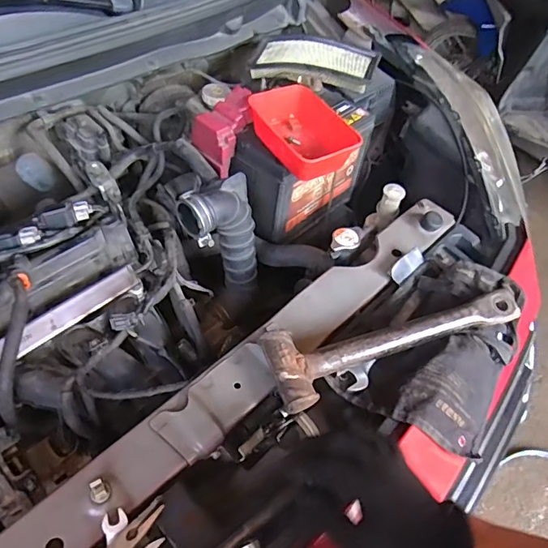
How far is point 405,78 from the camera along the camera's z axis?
97.5 cm

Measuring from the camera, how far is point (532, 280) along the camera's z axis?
29.57 inches

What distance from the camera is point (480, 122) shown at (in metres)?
0.906

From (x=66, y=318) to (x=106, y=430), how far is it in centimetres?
15.9

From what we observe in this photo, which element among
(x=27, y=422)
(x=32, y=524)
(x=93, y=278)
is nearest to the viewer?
(x=32, y=524)

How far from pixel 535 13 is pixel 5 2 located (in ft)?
5.649

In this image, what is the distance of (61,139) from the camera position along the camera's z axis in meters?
0.906

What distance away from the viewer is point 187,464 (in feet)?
1.618

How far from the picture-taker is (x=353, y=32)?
1032 millimetres

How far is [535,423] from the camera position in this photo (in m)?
1.450

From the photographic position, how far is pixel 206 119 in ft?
2.426

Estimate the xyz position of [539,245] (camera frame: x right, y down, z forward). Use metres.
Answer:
(1.015, -0.110, 1.819)

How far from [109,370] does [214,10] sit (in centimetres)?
64.1

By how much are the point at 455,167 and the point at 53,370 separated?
73.7cm

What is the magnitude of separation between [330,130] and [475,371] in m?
0.416

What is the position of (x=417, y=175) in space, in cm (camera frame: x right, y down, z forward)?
(29.0, -19.9, 96.0)

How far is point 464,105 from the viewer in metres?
0.919

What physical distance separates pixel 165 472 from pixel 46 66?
1.830ft

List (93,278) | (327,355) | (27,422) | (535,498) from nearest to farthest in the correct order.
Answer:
(327,355), (27,422), (93,278), (535,498)

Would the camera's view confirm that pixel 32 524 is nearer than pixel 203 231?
Yes

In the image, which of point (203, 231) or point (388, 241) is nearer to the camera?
point (203, 231)

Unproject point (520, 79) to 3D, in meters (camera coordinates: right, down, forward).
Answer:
(1.013, -0.799, 1.960)

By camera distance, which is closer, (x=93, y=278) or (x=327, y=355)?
(x=327, y=355)
